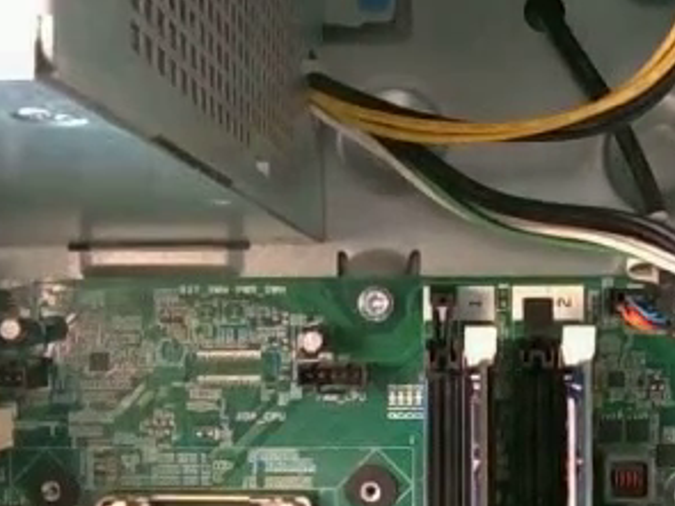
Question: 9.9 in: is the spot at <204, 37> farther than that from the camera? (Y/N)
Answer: N

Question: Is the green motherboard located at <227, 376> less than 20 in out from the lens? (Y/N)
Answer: Y

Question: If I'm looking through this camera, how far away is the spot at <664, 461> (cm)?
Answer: About 19.7 cm

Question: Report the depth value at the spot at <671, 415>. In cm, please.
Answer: About 20.0 cm

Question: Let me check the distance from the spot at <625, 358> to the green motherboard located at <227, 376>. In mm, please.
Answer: About 92 mm

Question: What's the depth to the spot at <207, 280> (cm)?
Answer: About 21.7 cm

